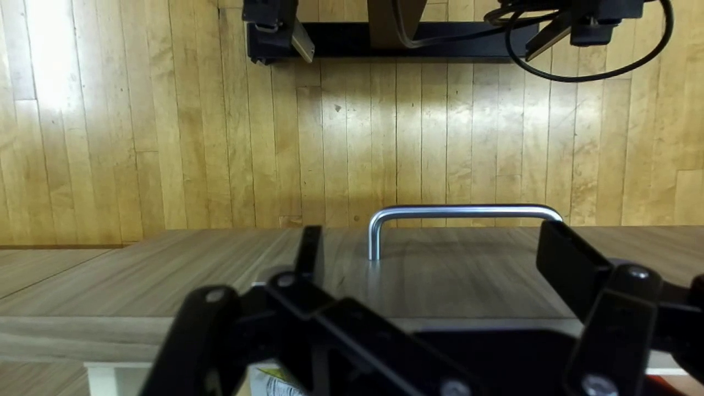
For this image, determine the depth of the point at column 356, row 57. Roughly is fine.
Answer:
Around 33 inches
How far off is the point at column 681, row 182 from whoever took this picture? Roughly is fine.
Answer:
Around 36 inches
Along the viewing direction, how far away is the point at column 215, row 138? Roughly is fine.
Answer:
Around 38 inches
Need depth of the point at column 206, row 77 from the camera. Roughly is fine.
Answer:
Around 37 inches
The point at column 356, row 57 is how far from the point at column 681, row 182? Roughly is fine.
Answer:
Around 31 inches
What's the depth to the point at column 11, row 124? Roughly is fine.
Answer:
Around 38 inches
